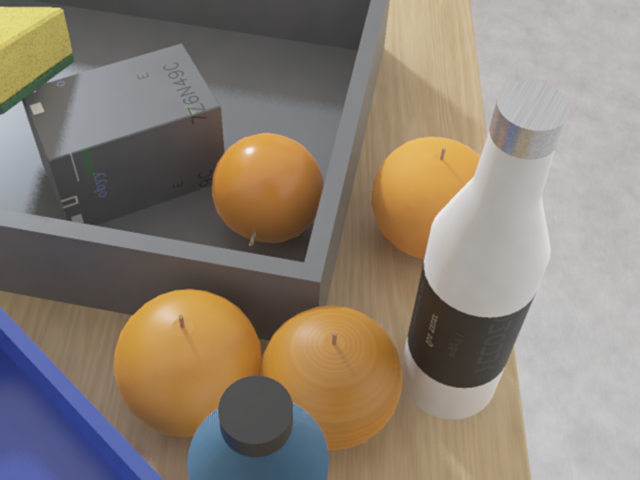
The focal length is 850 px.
range pixel [234, 97] to the bottle at pixel [485, 259] = 33.7 cm
nearer item, the box at pixel [127, 135] vs the bottle at pixel [485, 259] = The bottle
more distant: pixel [259, 267] or pixel [526, 77] = Pixel [526, 77]
pixel [526, 77]–the box at pixel [127, 135] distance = 163.8 cm
